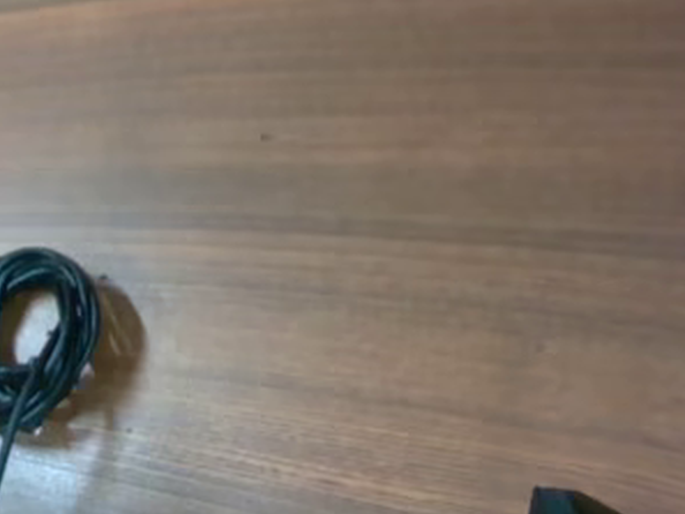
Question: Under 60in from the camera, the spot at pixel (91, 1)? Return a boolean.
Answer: True

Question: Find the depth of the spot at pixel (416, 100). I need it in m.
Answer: 0.504m, roughly.

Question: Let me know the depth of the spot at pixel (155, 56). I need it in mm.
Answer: 576mm.

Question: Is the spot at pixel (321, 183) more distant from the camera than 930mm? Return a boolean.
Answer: False

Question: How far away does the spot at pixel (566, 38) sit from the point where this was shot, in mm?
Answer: Its depth is about 506mm.

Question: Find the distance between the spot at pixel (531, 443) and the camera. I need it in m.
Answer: That's 0.389m.

